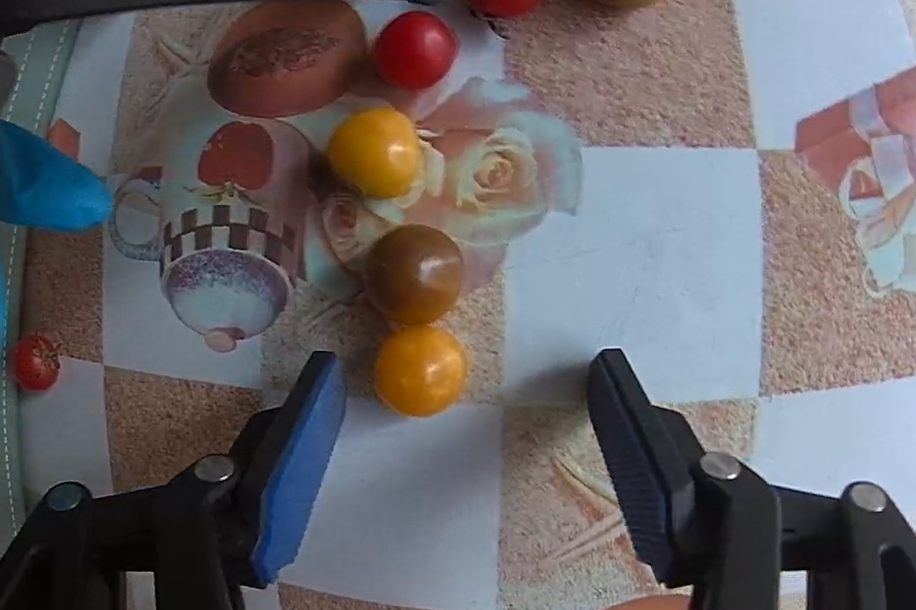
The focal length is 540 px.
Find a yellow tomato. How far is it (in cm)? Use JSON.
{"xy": [373, 150], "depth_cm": 11.8}
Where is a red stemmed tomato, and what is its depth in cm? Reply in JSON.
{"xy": [33, 355], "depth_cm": 13.5}
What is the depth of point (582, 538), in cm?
11.8
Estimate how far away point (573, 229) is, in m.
0.128
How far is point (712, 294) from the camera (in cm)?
12.1
